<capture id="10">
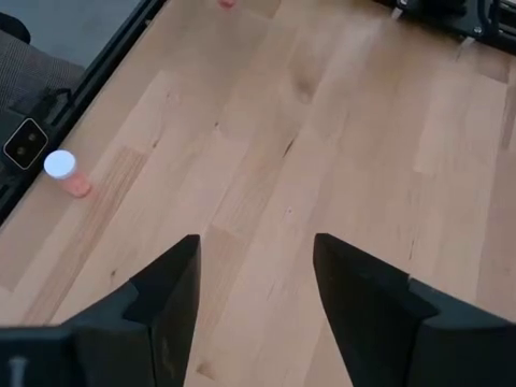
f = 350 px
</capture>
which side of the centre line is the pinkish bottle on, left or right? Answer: left
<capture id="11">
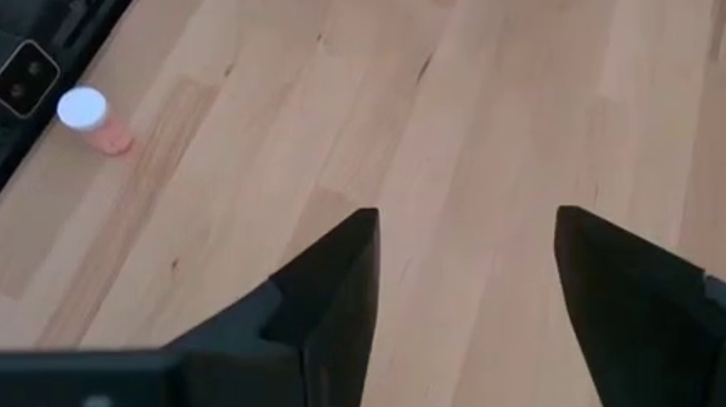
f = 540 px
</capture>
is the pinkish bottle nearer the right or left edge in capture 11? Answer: left
